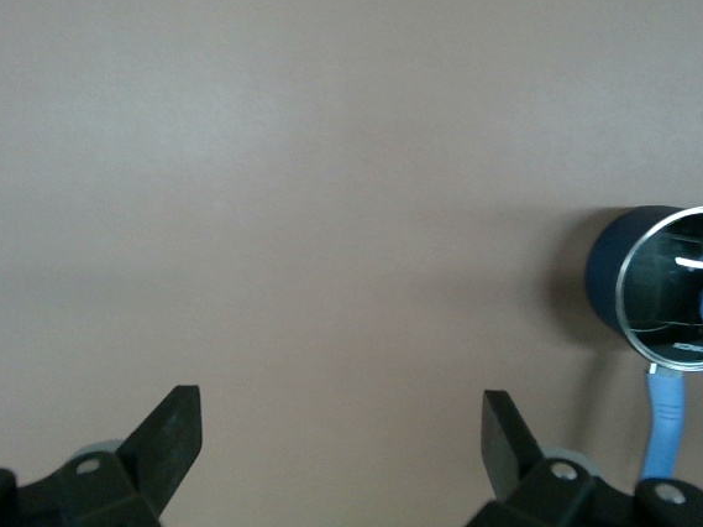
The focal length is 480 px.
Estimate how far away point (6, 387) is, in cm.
57.9
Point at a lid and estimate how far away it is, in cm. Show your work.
Position in the image: (698, 248)
Endpoints: (690, 209), (690, 369)
Apparent size = 369 - 209 = 160 px
Real size ≈ 16.5 cm
Distance = focal length · real size / apparent size = 480 · 16.5 / 160 = 49.5 cm
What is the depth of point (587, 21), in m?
0.522
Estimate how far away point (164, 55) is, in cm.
52.3
